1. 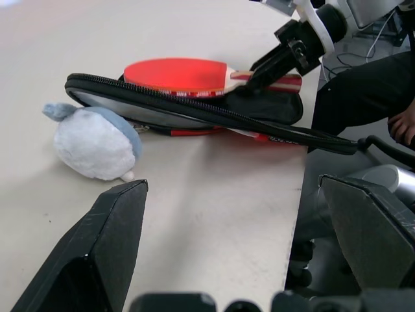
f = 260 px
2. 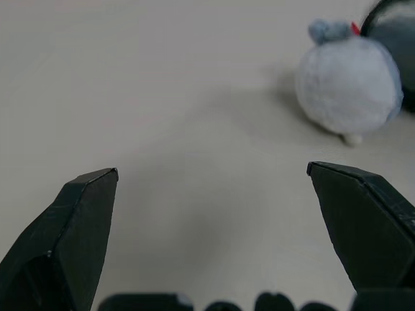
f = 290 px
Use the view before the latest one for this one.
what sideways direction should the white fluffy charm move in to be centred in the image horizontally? Right
